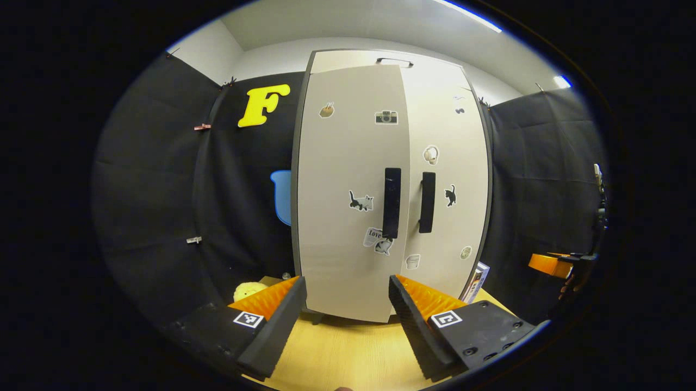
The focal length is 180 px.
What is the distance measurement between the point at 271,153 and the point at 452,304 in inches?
35.39

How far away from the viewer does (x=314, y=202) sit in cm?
38.8

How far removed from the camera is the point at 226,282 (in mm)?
749

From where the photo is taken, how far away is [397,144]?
0.334 meters

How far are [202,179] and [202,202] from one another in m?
0.144

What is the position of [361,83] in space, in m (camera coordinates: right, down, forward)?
(0.033, -0.327, 0.344)

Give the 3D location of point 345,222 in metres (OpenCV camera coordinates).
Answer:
(-0.008, 0.058, 0.371)

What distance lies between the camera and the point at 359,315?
0.372m

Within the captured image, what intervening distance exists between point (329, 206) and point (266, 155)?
60.4cm

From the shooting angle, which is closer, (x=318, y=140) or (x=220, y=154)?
(x=318, y=140)

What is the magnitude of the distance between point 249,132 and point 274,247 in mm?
707

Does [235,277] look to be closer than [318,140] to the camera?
No

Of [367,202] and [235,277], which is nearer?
[367,202]

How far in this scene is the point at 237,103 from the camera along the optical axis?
0.738 m

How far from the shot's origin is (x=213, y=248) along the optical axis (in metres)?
0.739

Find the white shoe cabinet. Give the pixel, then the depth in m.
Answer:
(348, 260), 0.373 m

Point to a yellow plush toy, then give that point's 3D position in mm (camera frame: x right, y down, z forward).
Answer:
[247,290], at (-375, 390, 480)

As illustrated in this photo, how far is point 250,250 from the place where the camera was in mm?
788

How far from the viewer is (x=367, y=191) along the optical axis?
0.357 meters
